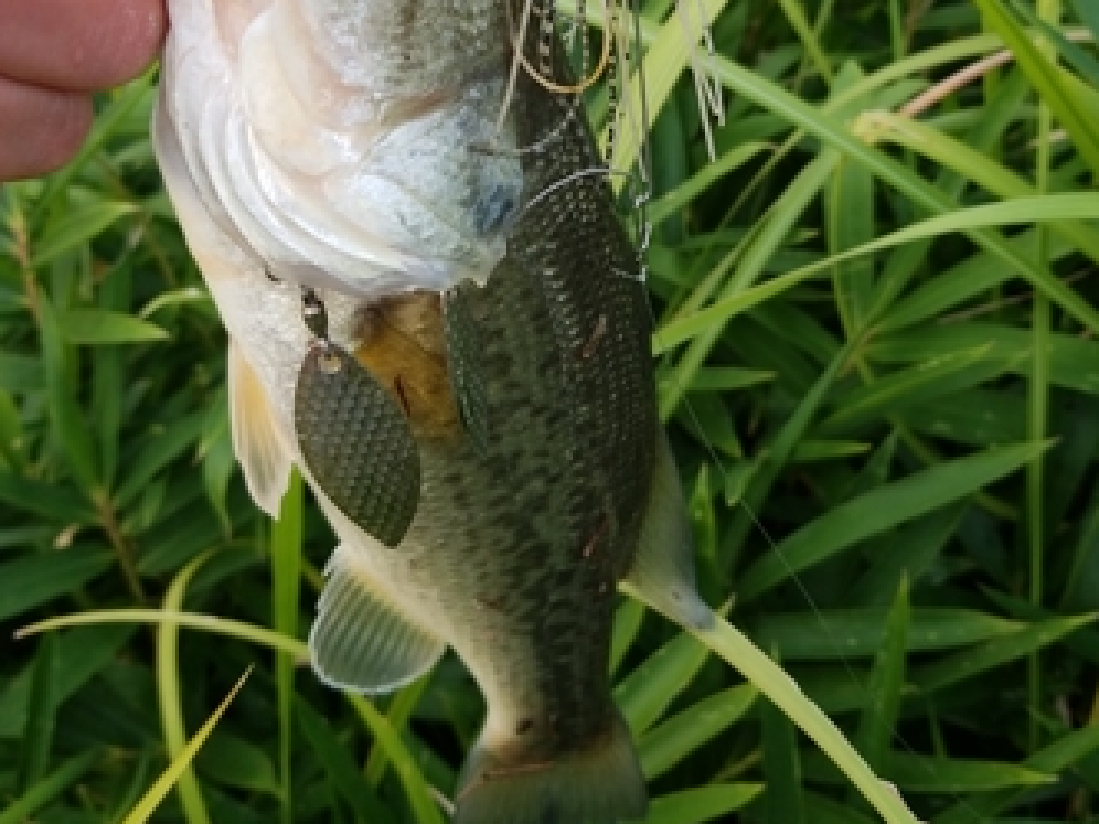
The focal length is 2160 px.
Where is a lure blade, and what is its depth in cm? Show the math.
Location: (355, 445)
Opposite edges: (312, 345), (398, 541)
Apparent size = √((398 - 312)² + (541 - 345)²) = 214 px
Real size ≈ 2.9 cm
Distance from the camera = focal length · real size / apparent size = 2160 · 2.9 / 214 = 29.3 cm
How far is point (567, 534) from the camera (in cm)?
32.7
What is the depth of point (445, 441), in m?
0.312
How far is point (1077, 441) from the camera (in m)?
0.404
